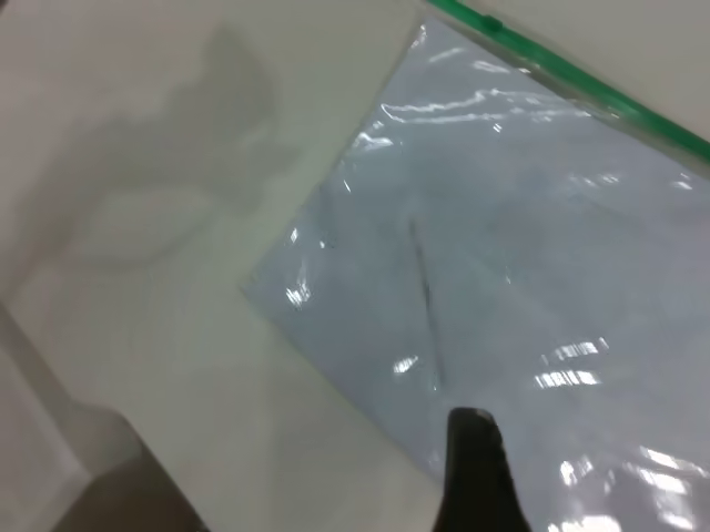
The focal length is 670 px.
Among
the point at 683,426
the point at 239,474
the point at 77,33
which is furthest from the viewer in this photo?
the point at 77,33

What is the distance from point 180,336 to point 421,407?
177mm

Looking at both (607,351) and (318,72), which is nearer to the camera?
(607,351)

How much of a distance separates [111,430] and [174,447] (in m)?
0.053

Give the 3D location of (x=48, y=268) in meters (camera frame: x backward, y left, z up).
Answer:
(-0.520, 0.230, 0.002)

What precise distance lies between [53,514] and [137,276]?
169mm

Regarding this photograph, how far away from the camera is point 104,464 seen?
1.474ft

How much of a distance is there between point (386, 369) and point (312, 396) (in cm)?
5.0

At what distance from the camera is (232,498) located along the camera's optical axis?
0.406 metres

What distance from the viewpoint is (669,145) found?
1.176ft

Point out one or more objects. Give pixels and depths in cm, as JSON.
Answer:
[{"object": "zipper", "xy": [577, 78], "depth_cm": 38.9}]

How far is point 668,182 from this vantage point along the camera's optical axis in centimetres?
35.4

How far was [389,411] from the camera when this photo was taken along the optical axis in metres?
0.379

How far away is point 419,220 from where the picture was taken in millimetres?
403

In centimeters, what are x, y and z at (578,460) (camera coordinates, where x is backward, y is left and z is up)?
(-33.4, -11.3, -9.3)

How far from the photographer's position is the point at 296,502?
1.275 feet

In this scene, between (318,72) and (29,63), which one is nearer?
(318,72)

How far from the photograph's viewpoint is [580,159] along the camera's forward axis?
1.229ft
